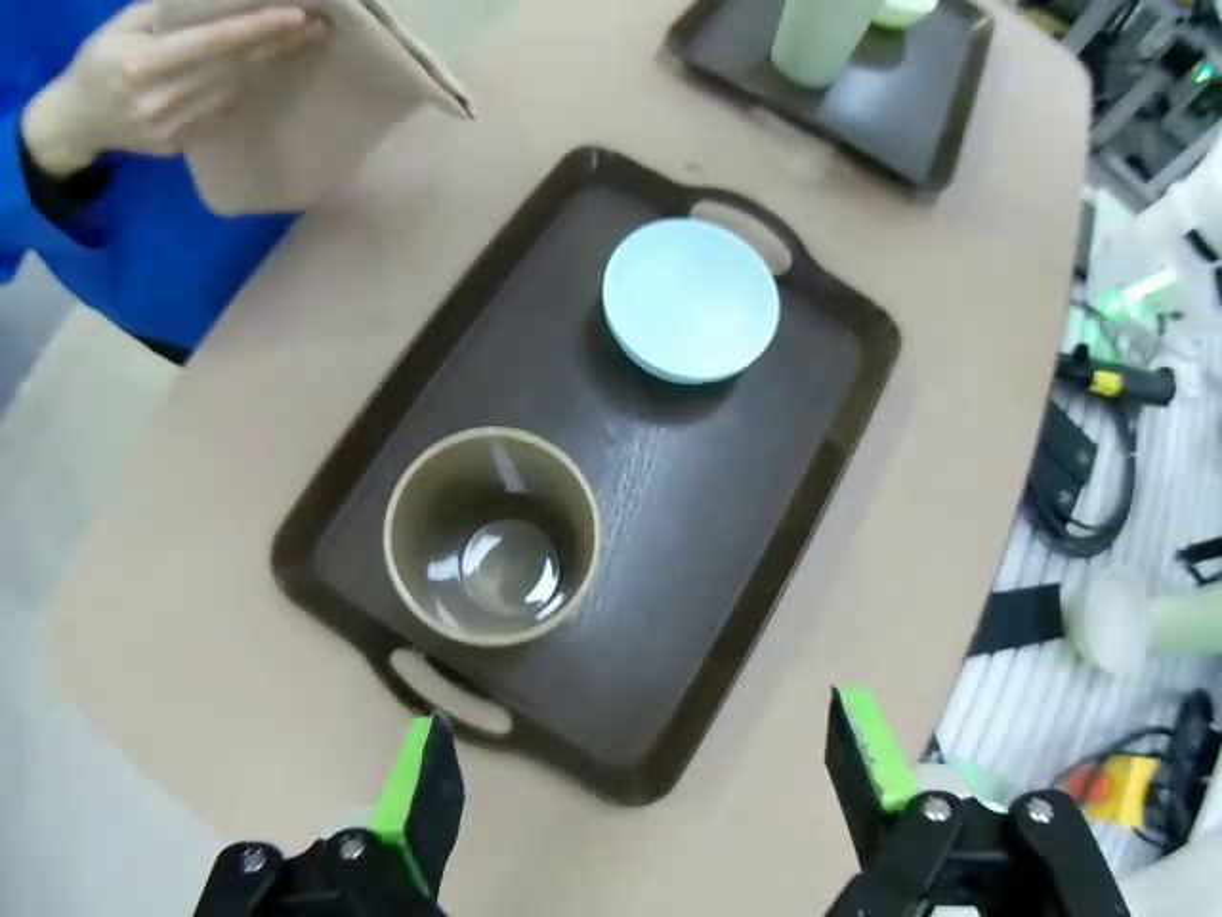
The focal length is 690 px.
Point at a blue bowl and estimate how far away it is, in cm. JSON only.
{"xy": [690, 291], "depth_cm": 43.1}
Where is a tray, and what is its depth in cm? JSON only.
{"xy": [711, 478], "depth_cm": 45.6}
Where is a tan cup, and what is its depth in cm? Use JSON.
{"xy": [493, 530], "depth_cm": 42.6}
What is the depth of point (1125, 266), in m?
0.701
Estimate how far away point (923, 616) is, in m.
0.453
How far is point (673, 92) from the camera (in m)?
0.542
